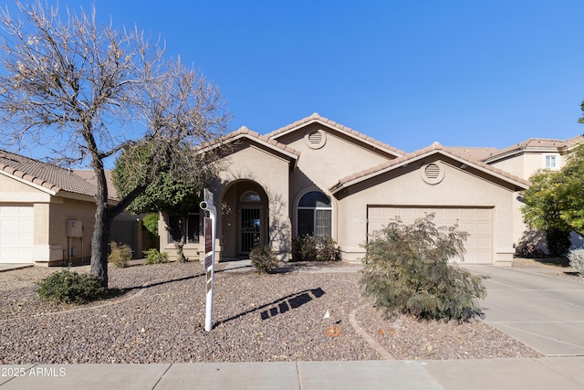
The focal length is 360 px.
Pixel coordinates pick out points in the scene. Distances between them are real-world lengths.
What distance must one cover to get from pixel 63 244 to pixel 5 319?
8.47m

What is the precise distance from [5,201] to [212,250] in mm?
11682

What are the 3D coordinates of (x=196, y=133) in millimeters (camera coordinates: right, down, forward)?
(-2608, -1672, 9727)

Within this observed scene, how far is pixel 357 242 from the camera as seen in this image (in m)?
14.2

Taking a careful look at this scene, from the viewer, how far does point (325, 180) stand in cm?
1622

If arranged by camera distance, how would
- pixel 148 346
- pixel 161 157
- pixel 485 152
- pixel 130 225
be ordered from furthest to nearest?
pixel 485 152
pixel 130 225
pixel 161 157
pixel 148 346

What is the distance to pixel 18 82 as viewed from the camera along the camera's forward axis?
7645 millimetres

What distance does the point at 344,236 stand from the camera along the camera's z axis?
47.9ft

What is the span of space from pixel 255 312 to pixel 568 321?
6003 mm

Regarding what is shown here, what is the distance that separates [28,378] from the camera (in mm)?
4270

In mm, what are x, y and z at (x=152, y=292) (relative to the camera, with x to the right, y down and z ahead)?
(-3350, 2351, 8562)

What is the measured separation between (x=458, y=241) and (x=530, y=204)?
11.4 meters

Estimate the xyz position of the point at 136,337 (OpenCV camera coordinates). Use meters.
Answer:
(-2.42, 2.22, 5.54)

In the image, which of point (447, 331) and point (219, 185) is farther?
point (219, 185)

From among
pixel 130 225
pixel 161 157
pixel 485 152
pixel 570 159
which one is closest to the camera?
pixel 161 157

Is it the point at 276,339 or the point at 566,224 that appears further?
the point at 566,224

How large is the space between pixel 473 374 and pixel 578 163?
12.1 meters

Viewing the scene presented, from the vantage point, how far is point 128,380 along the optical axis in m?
4.21

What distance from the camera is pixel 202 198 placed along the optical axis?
1345 cm

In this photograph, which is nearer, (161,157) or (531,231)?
(161,157)

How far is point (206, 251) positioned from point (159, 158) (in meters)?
4.13

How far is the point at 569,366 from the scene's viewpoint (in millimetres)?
4711

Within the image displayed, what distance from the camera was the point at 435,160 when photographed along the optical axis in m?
14.3
